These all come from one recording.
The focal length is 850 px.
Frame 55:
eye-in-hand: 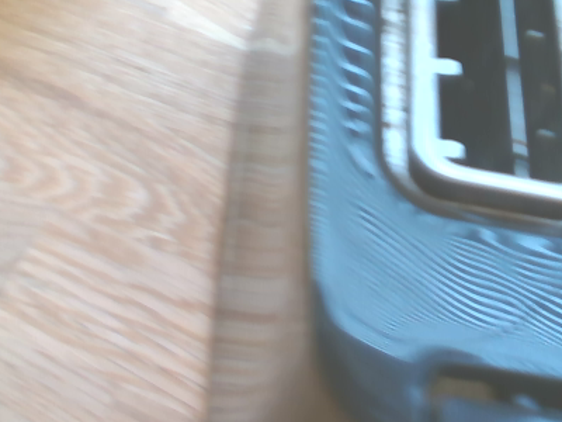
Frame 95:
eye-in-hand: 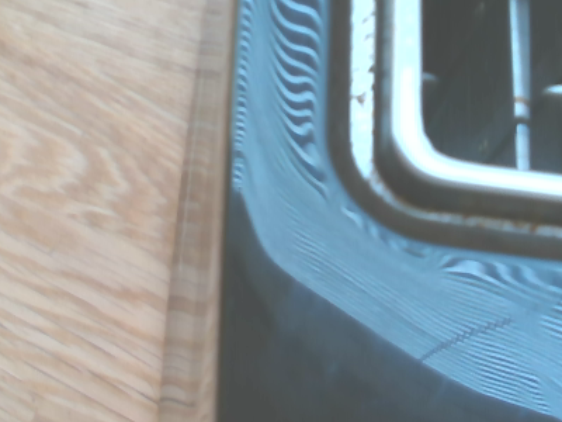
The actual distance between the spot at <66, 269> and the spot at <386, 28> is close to 0.15 m.
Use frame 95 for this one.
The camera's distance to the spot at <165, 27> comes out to 0.26 m.
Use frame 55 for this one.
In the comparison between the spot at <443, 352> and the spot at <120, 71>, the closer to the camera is the spot at <443, 352>.
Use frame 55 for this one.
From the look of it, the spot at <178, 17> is 0.33 m from the camera.
